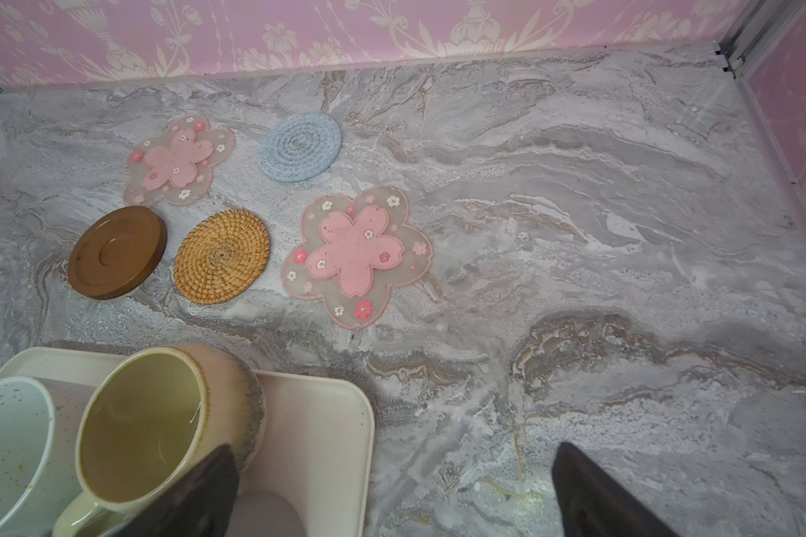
How far in front of the end effector tip, along its axis, is the beige-yellow cup @ (145, 420)? In meters, please. Number only.
0.104
How far do the fingertips need to slide left or right to match up with the beige-yellow cup @ (145, 420)? In meters, please. Number only. Count right as positive.
-0.176
